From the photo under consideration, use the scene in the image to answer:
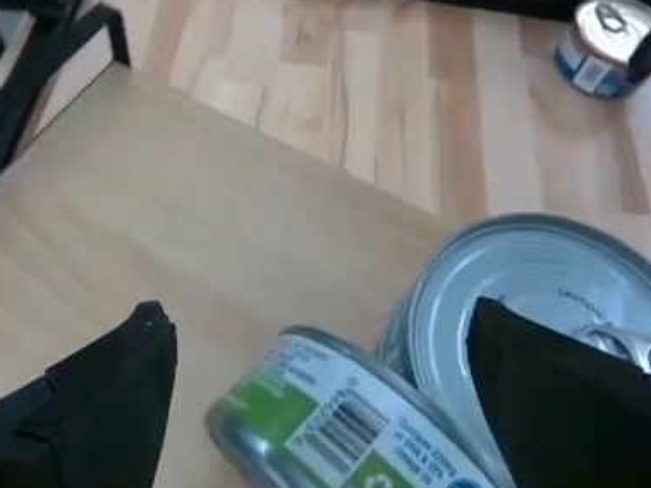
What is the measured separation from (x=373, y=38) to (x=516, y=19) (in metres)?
0.15

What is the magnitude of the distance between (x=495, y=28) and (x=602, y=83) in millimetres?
109

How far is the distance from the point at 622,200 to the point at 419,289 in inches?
14.43

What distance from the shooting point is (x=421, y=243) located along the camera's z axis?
24.0 centimetres

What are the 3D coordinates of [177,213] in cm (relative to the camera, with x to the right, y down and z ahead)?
(-6.2, -1.3, 22.8)

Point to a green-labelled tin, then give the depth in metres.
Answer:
(359, 444), 0.111 metres

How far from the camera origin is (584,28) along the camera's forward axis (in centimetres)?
49.1

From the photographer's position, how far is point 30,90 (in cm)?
20.5

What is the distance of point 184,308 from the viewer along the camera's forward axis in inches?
8.23

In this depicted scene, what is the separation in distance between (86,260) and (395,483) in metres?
0.15

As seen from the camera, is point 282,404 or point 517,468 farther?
point 282,404

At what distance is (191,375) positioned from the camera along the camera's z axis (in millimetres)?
198

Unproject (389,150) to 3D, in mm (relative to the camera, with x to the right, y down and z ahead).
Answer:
(49, -75, 449)

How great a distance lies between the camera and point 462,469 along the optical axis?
0.367ft

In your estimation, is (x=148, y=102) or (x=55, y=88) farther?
(x=55, y=88)

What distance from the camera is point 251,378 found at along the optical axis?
13.1 cm

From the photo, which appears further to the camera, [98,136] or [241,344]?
[98,136]

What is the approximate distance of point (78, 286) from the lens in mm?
206
